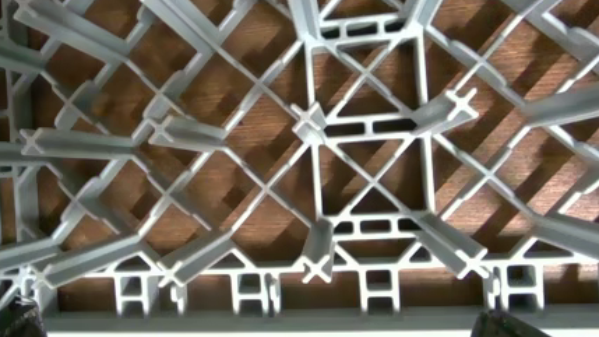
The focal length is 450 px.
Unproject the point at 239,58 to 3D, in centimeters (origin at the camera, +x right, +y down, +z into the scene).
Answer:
(-3.4, -6.2, 25.4)

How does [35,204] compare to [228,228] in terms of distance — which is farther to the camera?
[35,204]

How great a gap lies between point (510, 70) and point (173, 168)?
0.19 meters

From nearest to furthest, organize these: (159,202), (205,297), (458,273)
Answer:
(458,273)
(159,202)
(205,297)

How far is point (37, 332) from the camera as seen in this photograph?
0.09 meters

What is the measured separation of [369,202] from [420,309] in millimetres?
62

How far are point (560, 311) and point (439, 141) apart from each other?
0.10m

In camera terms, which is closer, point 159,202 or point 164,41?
point 159,202

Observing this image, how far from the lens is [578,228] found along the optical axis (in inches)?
7.31

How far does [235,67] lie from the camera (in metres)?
0.25

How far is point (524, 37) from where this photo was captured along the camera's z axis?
0.24m

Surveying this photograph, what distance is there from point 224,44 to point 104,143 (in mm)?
88

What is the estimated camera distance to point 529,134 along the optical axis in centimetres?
24.1

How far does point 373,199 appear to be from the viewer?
0.794 ft

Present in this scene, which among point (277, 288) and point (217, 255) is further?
point (277, 288)

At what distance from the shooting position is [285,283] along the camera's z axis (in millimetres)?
251

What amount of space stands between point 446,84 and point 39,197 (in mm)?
244

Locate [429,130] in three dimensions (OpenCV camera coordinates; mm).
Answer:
(54, -16, 195)

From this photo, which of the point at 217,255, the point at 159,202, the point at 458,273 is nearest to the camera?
the point at 458,273

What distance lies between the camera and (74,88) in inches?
10.11

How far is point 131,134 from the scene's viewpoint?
0.26 m

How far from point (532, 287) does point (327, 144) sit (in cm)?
11.8

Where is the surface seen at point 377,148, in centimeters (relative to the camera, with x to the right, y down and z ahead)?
(4.0, -1.0, 24.3)
